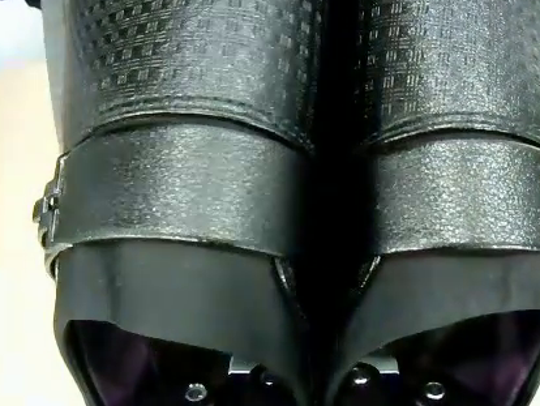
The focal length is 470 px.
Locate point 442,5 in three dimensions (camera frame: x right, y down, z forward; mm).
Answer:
(40, -46, 98)

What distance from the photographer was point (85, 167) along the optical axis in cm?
10.3

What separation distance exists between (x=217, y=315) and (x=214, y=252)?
0.041ft

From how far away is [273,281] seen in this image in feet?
0.321

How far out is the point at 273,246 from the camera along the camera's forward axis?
0.098 m

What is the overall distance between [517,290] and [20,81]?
29.7 centimetres

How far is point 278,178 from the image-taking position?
10.2 centimetres

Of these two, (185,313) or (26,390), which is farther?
(26,390)

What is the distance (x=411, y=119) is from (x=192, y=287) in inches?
2.33

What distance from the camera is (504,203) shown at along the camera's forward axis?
9.0 cm

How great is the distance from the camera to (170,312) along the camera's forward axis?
0.091 metres

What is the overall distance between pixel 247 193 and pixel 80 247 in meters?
0.040

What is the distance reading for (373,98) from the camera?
10.6 cm

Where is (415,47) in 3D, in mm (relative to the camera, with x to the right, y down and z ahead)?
(33, -36, 101)

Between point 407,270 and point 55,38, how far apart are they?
0.479 feet

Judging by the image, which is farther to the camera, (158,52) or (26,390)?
(26,390)

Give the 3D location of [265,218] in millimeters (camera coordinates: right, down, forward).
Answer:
(-1, 3, 99)

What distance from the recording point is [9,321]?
29.1cm

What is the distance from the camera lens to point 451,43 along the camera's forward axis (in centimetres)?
9.8
